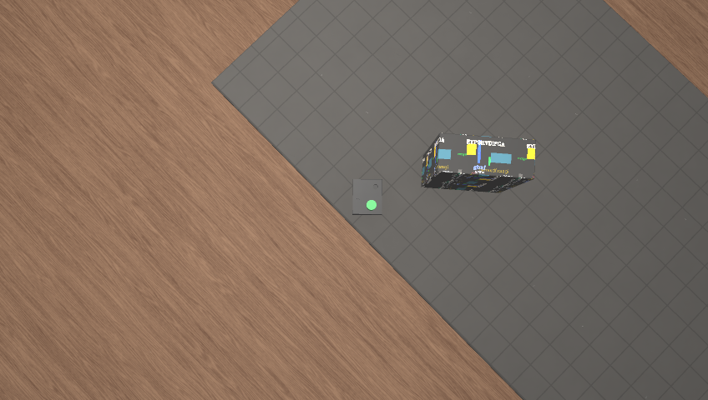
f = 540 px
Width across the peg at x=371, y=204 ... 17 millimeters
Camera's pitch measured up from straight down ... 5 deg
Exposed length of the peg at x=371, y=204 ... 20 millimeters
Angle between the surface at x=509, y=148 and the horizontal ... 0 deg
